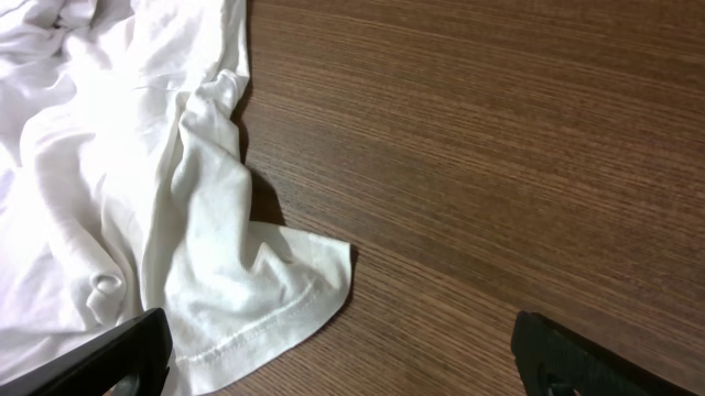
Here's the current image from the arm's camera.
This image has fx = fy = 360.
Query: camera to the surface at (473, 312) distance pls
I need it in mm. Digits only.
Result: 163
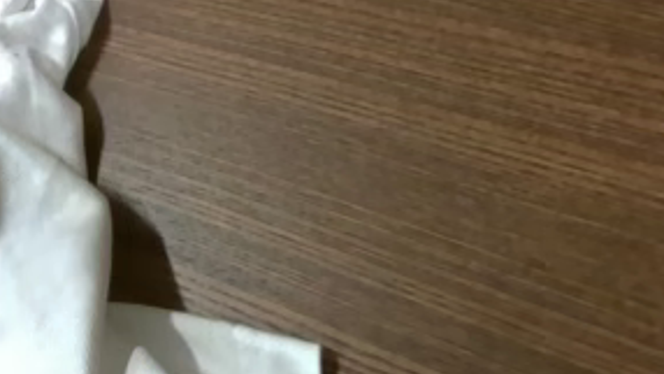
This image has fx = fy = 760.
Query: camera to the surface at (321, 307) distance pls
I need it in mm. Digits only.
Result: 190
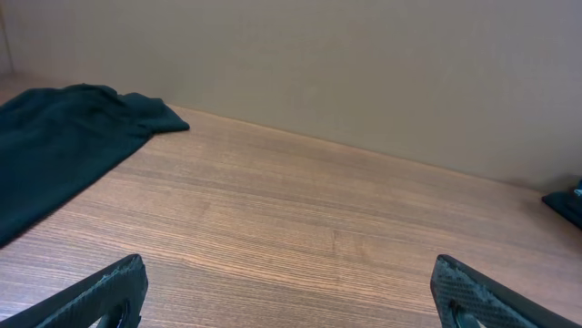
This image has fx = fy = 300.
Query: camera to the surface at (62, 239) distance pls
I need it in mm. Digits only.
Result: 278
